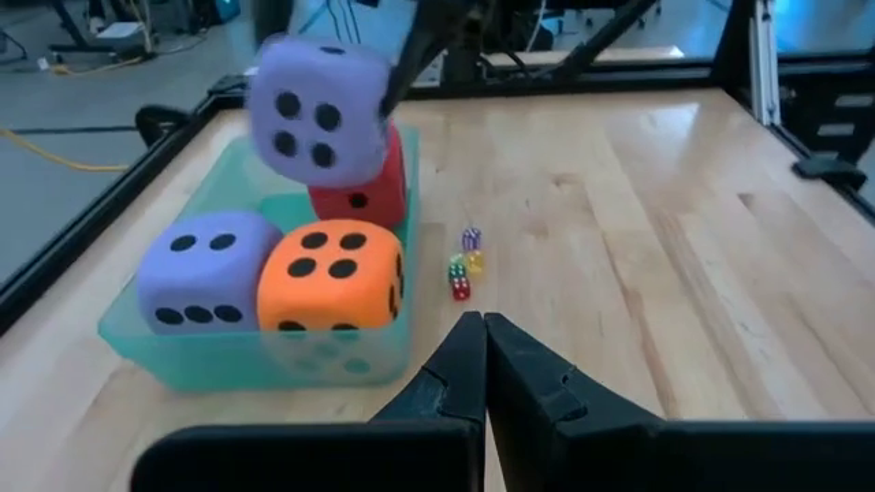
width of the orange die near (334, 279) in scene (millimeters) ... 81
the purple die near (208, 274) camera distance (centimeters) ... 26
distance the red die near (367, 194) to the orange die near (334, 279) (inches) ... 4
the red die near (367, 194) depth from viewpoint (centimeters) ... 32
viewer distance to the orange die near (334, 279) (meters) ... 0.25
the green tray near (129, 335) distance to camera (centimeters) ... 25
